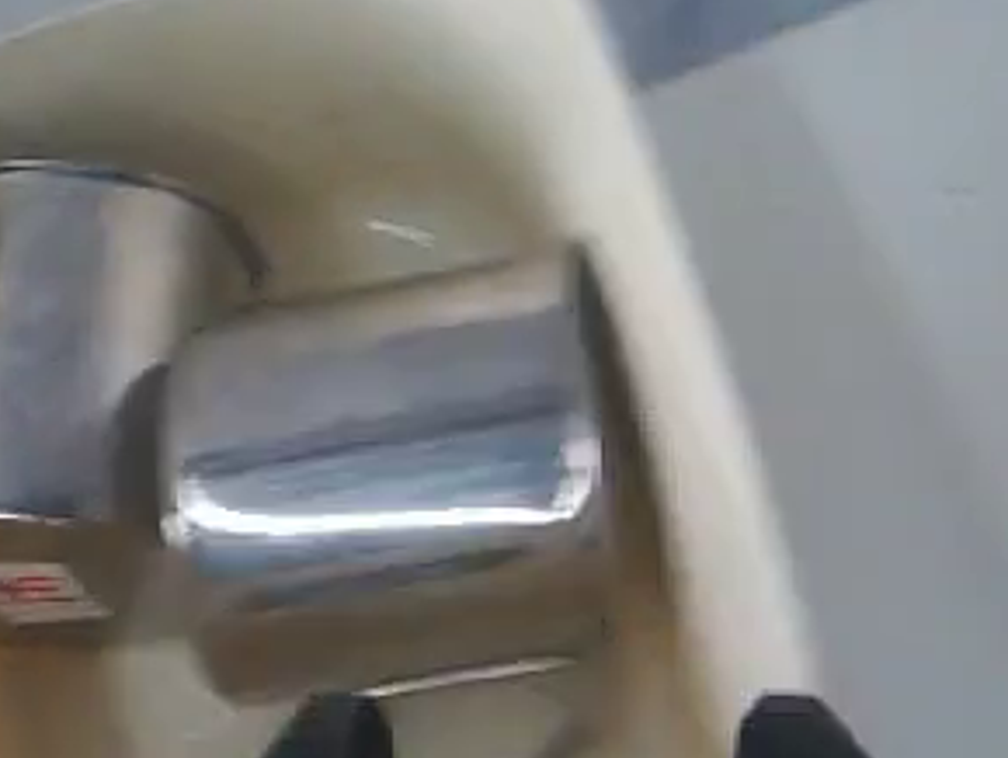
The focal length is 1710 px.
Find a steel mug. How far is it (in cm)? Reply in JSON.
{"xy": [1, 481], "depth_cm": 34.8}
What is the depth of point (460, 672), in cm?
37.0
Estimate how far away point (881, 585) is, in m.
0.38
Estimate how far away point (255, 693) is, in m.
0.37
